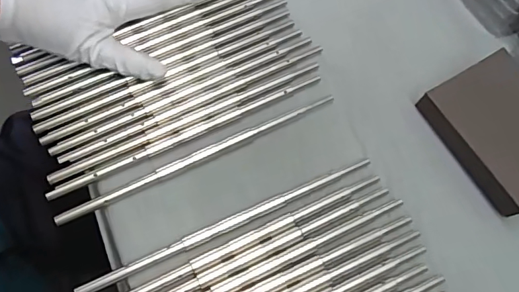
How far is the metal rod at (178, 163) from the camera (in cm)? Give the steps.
Opposite edges: (56, 222), (332, 98)
Actual size ≈ 21.4 cm
Apparent size = √((332 − 56)² + (222 − 98)²) = 303 px
Focal length ≈ 460 px
Depth = focal length × actual size / apparent size = 460 × 21.4 / 303 = 32.5 cm
